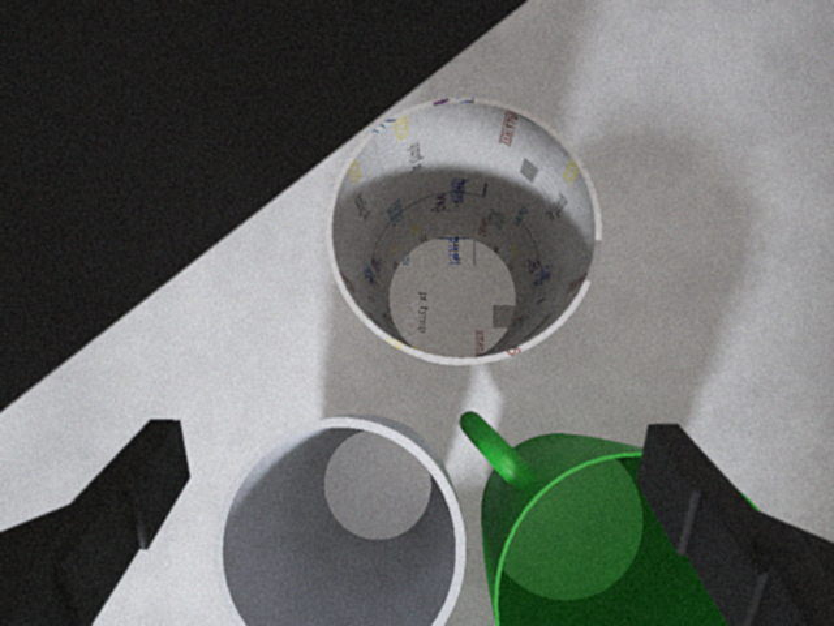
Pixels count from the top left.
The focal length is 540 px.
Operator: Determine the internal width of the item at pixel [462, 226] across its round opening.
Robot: 3 in
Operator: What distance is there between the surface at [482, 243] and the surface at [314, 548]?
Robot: 7 in
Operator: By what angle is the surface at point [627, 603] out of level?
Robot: 87 degrees
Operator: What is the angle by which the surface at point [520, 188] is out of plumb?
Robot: 2 degrees
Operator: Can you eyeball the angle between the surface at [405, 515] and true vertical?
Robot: 90 degrees
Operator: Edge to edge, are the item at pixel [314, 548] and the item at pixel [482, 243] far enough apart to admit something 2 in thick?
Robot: No
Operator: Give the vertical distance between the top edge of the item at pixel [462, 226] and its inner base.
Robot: 5 in
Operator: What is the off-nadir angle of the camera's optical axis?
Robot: 8 degrees
